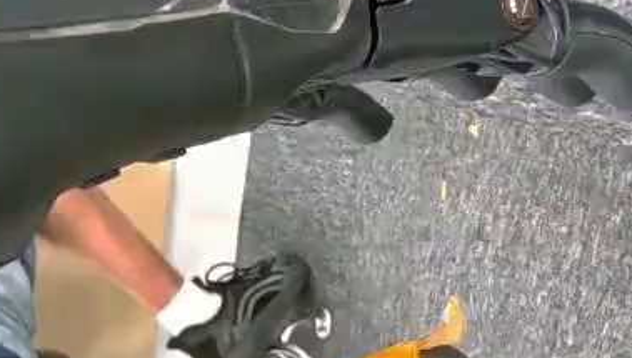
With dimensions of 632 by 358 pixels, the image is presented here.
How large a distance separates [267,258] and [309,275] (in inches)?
4.11

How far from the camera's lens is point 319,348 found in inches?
42.69

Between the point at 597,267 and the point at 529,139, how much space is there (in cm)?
16.4

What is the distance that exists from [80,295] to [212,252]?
9.24 inches

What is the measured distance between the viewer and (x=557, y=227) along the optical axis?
70.8 cm

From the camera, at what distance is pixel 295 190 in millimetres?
1151

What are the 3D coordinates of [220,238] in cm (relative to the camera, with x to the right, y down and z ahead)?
(-16.2, 11.1, 134.4)

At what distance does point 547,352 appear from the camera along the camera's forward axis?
70.9 centimetres

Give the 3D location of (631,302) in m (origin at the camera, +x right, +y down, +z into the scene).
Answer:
(0.295, 0.114, 0.625)

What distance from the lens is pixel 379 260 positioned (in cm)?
96.7

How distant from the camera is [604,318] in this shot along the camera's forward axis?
25.64 inches

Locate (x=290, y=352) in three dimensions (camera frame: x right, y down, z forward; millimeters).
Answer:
(-37, 269, 1121)

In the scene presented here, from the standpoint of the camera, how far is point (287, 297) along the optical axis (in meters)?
1.10

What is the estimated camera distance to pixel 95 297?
53.88 inches

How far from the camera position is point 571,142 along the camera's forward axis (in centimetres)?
69.9
